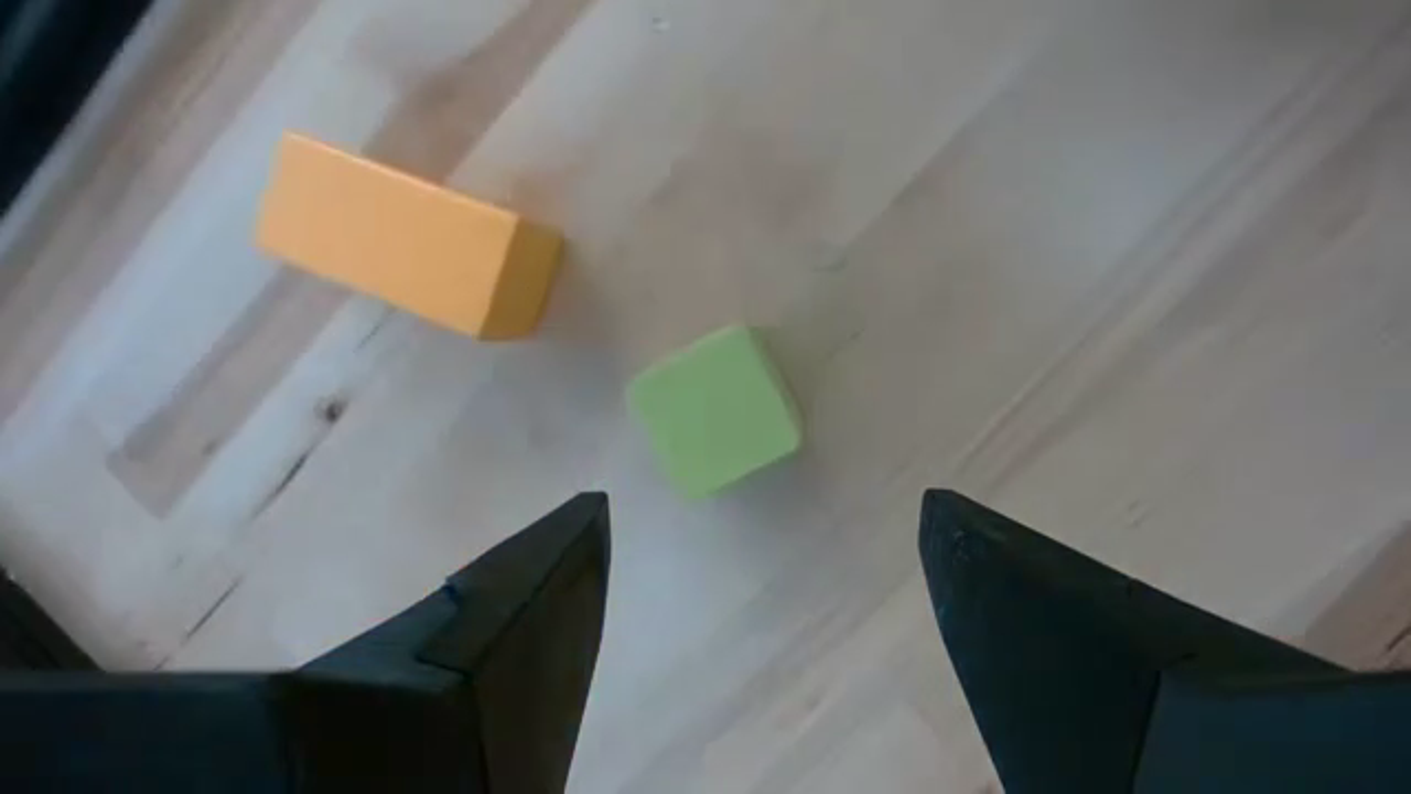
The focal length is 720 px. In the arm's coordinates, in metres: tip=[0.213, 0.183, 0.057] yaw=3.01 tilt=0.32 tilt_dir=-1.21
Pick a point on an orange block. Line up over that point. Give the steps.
Orange block: at (384, 232)
Where the gripper would land: (796, 460)
Offset right in the picture: about -0.091 m
Offset up in the picture: about 0.055 m
Picture right, in the arm's axes = (cos(yaw), sin(yaw)) = (cos(3.01), sin(3.01)) = (-0.991, 0.131)
Picture up, in the arm's axes = (-sin(yaw), cos(yaw)) = (-0.131, -0.991)
Move = offset right * picture right + offset up * picture up = -0.091 * (-0.991, 0.131) + 0.055 * (-0.131, -0.991) = (0.083, -0.066) m
Target = tip + move = (0.213, 0.183) + (0.083, -0.066) = (0.296, 0.117) m
Distance to move = sqrt(0.083^2 + (-0.066)^2) = 0.106 m
Lined up to begin with (within 0.02 m)? 0.106 >= 0.02, so no
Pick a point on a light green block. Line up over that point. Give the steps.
Light green block: at (713, 404)
Where the gripper would land: (796, 460)
Offset right in the picture: about -0.016 m
Offset up in the picture: about 0.016 m
Picture right, in the arm's axes = (cos(yaw), sin(yaw)) = (cos(3.01), sin(3.01)) = (-0.991, 0.131)
Picture up, in the arm's axes = (-sin(yaw), cos(yaw)) = (-0.131, -0.991)
Move = offset right * picture right + offset up * picture up = -0.016 * (-0.991, 0.131) + 0.016 * (-0.131, -0.991) = (0.014, -0.018) m
Target = tip + move = (0.213, 0.183) + (0.014, -0.018) = (0.227, 0.165) m
Distance to move = sqrt(0.014^2 + (-0.018)^2) = 0.023 m
Lined up to begin with (within 0.02 m)? 0.023 >= 0.02, so no
